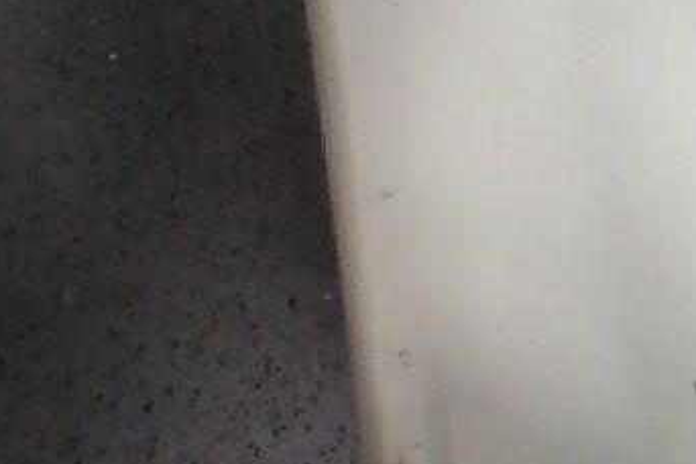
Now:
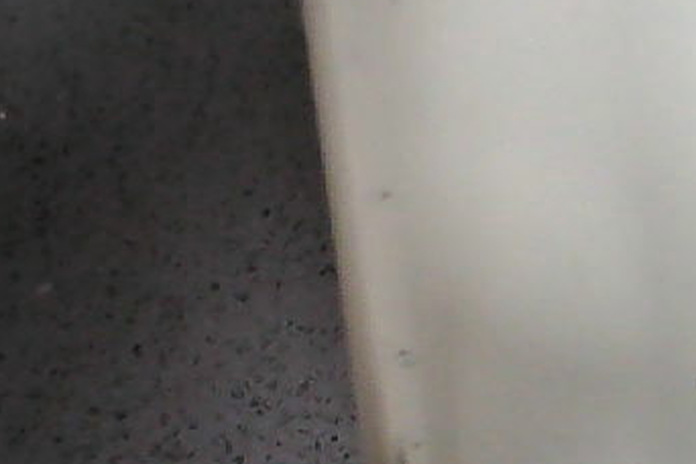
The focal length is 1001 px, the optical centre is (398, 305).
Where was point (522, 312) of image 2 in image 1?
out of view
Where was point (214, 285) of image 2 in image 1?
out of view
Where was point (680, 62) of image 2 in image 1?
out of view
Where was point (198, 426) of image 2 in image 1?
[10, 97]
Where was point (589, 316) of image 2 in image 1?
out of view
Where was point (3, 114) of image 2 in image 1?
out of view
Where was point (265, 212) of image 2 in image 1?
out of view
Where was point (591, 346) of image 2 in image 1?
out of view
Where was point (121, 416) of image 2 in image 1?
out of view
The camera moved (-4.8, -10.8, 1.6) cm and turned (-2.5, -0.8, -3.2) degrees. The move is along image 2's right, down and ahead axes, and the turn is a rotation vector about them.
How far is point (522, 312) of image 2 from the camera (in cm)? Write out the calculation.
Same point in image 1: out of view, so can't triangulate
Estimated depth ≈ 13.7 cm
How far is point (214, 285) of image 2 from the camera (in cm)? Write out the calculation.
Same point in image 1: out of view, so can't triangulate
Estimated depth ≈ 27.0 cm
